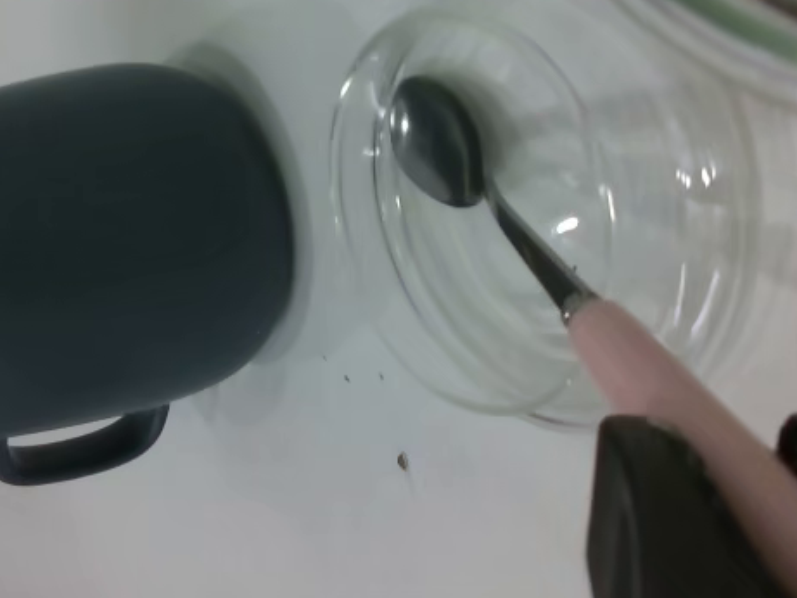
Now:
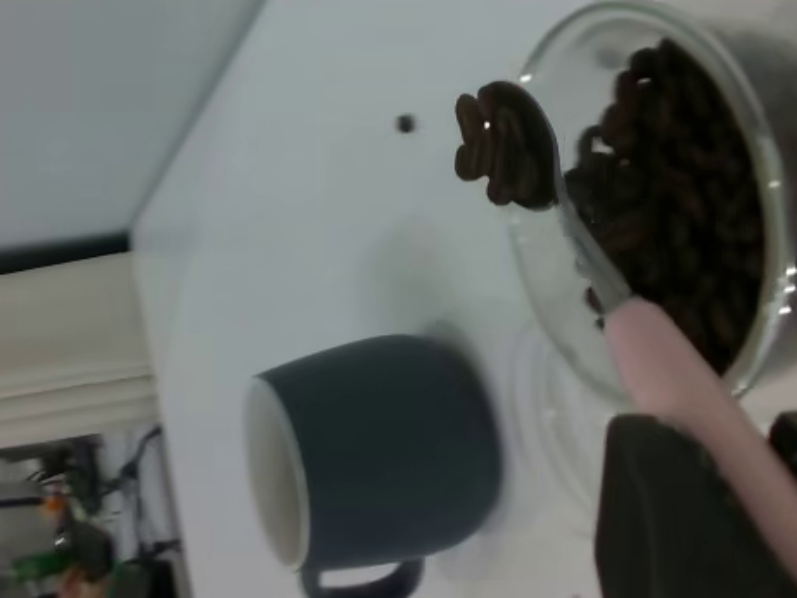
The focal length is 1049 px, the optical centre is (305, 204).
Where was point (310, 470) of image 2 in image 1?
out of view
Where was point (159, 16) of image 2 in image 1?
out of view
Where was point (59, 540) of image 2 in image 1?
out of view
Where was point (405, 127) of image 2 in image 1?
out of view
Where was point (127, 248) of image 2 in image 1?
out of view
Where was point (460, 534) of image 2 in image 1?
[229, 368]
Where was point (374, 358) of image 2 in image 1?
[93, 94]
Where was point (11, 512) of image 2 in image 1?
out of view
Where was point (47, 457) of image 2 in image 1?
out of view
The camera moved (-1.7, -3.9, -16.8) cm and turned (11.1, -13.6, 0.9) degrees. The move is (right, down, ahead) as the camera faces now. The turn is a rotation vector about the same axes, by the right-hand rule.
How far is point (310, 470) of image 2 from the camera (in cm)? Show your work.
In image 1: out of view, so can't triangulate
Estimated depth: about 38.8 cm
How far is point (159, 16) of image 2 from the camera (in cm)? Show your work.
In image 1: out of view, so can't triangulate
Estimated depth: about 62.1 cm
